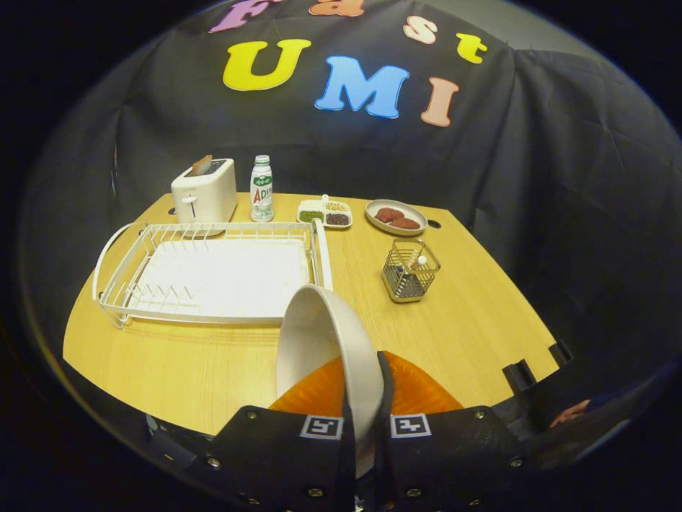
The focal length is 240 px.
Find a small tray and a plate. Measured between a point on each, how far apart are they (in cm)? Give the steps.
Small tray: pixel (323, 206), depth ≈ 67.8 cm
Plate: pixel (378, 204), depth ≈ 73.5 cm
Difference across the image ≈ 16.7 cm
Depth difference = 73.5 - 67.8 = 5.7 cm
Total distance = √(difference across the image² + depth difference²) = √(16.7² + 5.7²) = 17.6 cm
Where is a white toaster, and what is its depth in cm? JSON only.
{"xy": [205, 184], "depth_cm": 38.4}
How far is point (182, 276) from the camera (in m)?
0.36
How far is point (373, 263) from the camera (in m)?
0.52
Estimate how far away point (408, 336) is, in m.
0.37
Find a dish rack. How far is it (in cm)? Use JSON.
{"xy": [205, 272], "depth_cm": 38.7}
